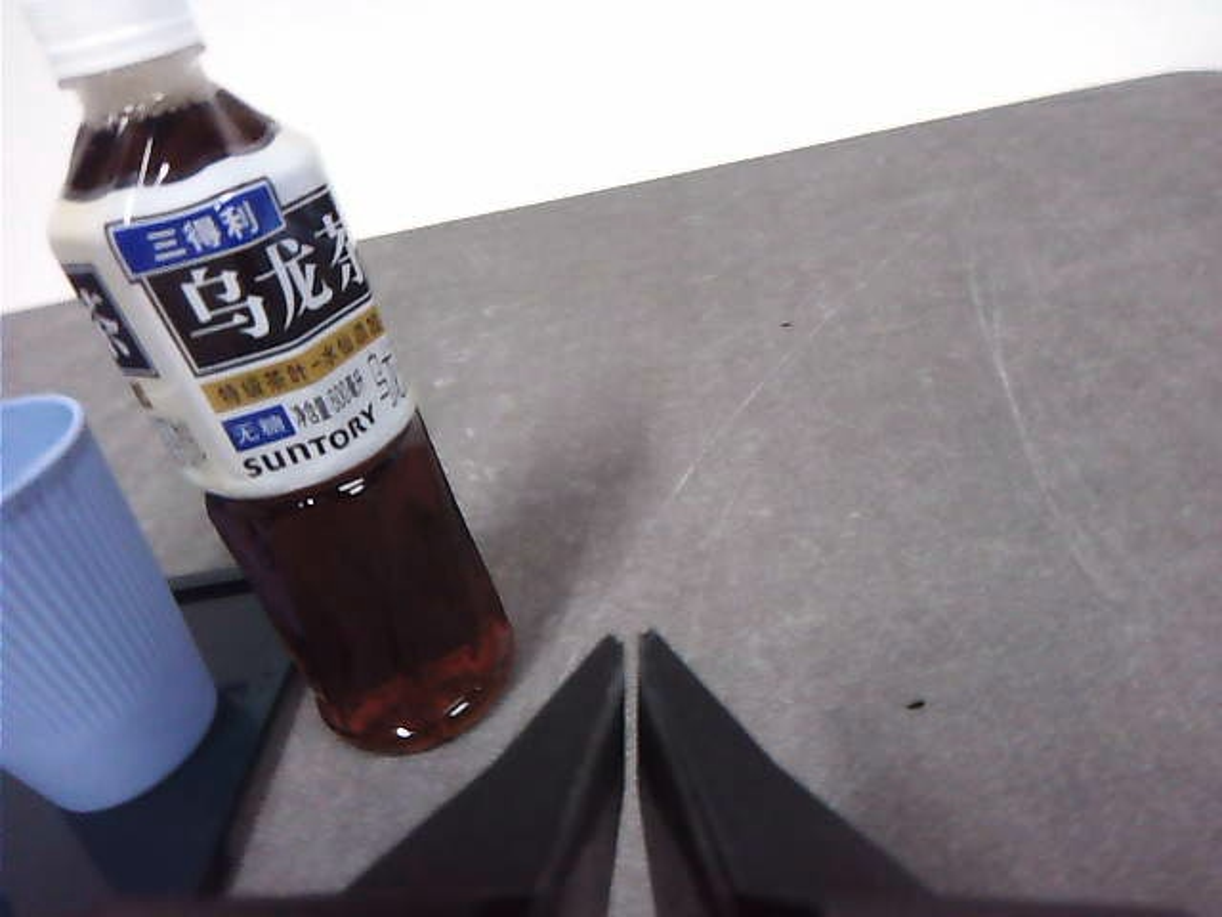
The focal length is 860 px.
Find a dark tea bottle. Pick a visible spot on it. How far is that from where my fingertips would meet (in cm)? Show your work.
Where the fingertips would meet: at (633, 662), depth ≈ 12.3 cm
Dark tea bottle: at (201, 239), depth ≈ 17.2 cm
Ahead = object depth - fingertip depth = 17.2 - 12.3 = 4.9 cm
Right of the fingertips ≈ -8.5 cm
Down from the fingertips ≈ -7.2 cm
Distance = √(ahead² + right² + down²) = √(4.9² + (-8.5)² + (-7.2)²) = 12.2 cm
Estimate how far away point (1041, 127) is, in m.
0.588
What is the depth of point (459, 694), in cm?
24.9
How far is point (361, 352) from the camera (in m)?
0.196
